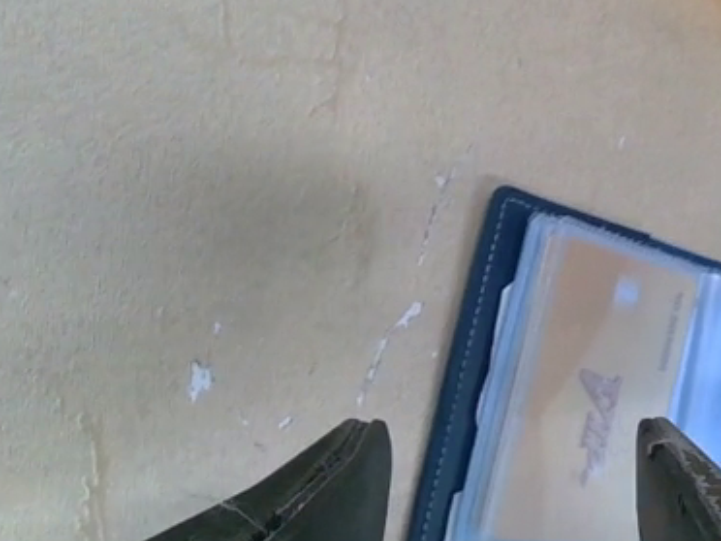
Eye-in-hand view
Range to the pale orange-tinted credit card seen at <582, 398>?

24.0cm.

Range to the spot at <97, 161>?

19.5cm.

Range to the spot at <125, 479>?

19.8cm.

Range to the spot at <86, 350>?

19.5cm.

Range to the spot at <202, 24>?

20.2cm.

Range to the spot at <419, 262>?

22.3cm.

